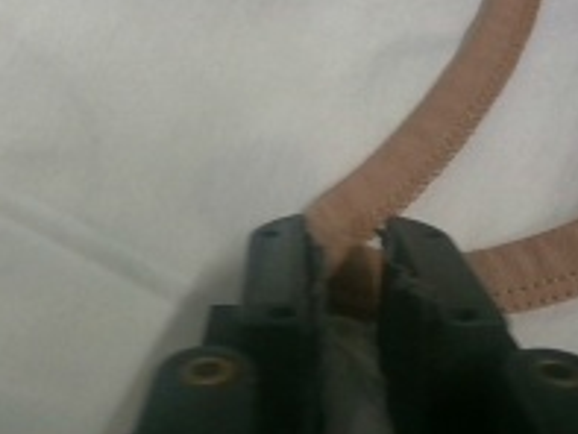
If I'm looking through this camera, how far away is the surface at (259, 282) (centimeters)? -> Approximately 8.3 cm.
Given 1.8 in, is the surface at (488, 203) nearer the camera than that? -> No.
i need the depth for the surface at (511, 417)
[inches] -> Approximately 2.5 in.
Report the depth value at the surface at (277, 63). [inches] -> Approximately 5.2 in.
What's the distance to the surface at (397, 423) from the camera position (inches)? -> Approximately 3.2 in.
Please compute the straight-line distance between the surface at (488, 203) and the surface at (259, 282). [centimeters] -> Approximately 4.5 cm.
